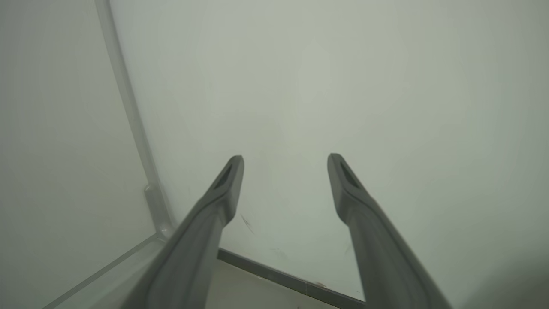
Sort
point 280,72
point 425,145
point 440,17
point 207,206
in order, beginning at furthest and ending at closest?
point 280,72
point 425,145
point 440,17
point 207,206

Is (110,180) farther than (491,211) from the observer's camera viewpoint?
Yes

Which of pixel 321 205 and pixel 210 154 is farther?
pixel 210 154

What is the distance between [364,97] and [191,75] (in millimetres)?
362

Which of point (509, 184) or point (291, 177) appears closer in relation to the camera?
point (509, 184)

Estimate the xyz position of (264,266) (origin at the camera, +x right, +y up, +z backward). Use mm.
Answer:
(-27, -319, -580)

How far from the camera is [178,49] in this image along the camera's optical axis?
45.8 centimetres

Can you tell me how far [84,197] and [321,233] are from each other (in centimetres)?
61.0

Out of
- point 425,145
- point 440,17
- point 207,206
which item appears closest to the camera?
point 207,206

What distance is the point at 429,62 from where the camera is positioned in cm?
26.7

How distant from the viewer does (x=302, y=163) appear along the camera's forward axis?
1.349 feet

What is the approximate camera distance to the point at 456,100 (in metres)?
0.27

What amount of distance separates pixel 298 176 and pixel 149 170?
51.7 cm

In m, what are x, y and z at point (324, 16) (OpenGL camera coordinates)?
(0.072, 0.196, -0.306)

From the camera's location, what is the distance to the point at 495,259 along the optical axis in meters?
0.31

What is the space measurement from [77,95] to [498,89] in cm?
82.1

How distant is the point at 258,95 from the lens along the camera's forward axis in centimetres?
40.3

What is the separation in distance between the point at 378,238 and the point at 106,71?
2.488 feet

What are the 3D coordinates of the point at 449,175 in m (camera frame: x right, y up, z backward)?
(0.252, -0.036, -0.300)

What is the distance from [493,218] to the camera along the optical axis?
29.1 cm

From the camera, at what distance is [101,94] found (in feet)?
1.87

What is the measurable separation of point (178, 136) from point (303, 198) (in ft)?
1.19

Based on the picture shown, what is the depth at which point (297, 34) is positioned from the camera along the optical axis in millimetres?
332
